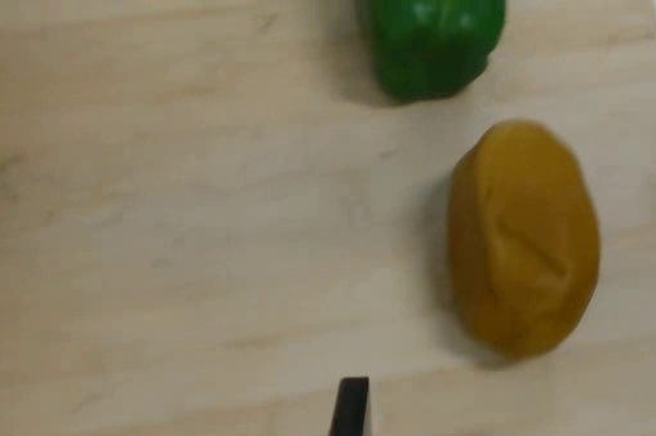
the yellow vegetable real-world length = 88 mm
the yellow vegetable width = 56 mm
the yellow vegetable z distance from camera = 276 mm
